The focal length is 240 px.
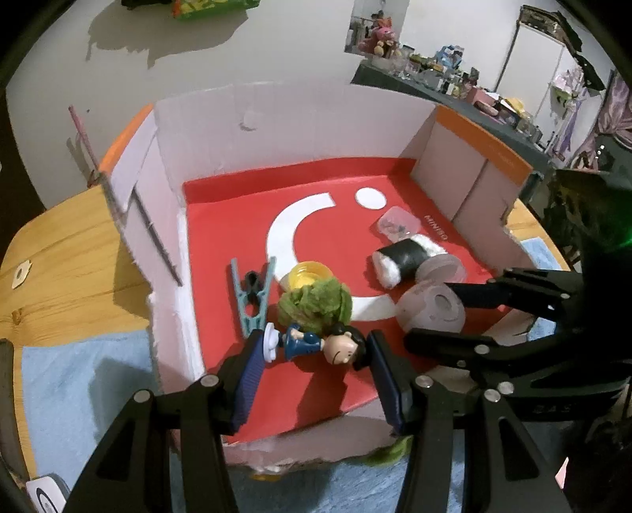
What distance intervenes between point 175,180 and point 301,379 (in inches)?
7.38

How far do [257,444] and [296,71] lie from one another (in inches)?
49.53

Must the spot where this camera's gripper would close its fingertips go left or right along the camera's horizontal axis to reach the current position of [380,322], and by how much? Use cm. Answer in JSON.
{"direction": "right", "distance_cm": 4.5}

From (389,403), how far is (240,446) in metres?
0.087

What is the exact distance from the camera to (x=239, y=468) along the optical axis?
0.235 feet

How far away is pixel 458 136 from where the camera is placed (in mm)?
191

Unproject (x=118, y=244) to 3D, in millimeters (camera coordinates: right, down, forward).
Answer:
(-194, -27, 179)

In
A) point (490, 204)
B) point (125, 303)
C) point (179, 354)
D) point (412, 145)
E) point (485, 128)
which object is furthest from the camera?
point (485, 128)

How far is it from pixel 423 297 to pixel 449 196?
16.4 centimetres

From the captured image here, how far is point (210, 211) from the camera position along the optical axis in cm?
20.1

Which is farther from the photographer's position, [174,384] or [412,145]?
[412,145]

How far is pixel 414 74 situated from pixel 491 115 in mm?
514

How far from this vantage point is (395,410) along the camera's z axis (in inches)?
2.53

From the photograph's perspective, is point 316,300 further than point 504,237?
No

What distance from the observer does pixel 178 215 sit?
190 mm

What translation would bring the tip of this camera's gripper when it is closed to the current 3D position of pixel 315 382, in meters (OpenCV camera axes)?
(0.000, 0.030, 0.003)

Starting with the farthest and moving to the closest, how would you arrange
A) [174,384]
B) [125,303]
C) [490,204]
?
1. [490,204]
2. [125,303]
3. [174,384]

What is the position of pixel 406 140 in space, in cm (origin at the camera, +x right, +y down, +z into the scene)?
(10.2, -14.8, 23.0)

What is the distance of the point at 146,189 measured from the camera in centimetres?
11.0

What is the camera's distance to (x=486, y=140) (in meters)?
0.160

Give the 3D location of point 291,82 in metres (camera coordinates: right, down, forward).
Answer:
(-0.019, -0.151, 0.149)

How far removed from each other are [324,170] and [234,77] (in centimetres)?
99.8

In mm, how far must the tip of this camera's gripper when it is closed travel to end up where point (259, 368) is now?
40

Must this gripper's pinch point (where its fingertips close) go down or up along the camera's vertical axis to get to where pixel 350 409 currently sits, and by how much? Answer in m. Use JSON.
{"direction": "down", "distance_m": 0.045}

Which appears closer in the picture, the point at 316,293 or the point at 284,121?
the point at 316,293

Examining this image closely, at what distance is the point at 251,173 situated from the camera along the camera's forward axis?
0.663ft

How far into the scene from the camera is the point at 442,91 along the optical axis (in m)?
0.809
